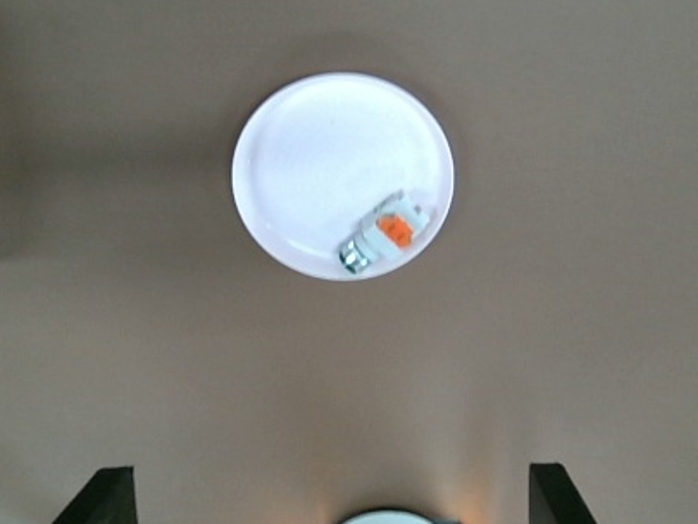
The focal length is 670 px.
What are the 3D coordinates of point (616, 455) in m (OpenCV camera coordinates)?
(0.293, 0.212, 0.726)

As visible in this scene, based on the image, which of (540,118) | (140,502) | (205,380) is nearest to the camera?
(540,118)

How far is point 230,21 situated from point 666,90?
35.5cm

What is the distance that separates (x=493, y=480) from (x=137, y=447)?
0.39 metres

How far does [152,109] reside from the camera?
0.55m

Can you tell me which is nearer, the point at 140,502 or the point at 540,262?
the point at 540,262

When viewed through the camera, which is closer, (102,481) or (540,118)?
(102,481)

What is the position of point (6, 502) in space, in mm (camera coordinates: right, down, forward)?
(-384, 269, 771)

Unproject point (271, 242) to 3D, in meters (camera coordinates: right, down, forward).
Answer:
(-0.067, -0.018, 0.587)

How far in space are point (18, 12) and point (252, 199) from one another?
22.8 cm

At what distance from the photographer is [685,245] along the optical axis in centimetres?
59.8

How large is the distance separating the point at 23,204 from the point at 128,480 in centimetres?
50.1

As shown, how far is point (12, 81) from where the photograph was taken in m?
0.54

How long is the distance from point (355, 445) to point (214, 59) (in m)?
0.42

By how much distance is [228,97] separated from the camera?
539 mm

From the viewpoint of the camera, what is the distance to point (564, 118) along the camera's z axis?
54.1 cm

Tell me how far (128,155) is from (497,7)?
0.32 metres

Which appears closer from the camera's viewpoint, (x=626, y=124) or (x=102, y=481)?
(x=102, y=481)

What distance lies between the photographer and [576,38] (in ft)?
1.67

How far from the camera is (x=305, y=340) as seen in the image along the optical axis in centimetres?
65.6

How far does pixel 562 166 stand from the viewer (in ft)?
1.85

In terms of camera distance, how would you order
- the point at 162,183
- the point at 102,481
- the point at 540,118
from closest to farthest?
the point at 102,481
the point at 540,118
the point at 162,183

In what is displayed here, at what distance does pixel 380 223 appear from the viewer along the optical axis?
0.56 m
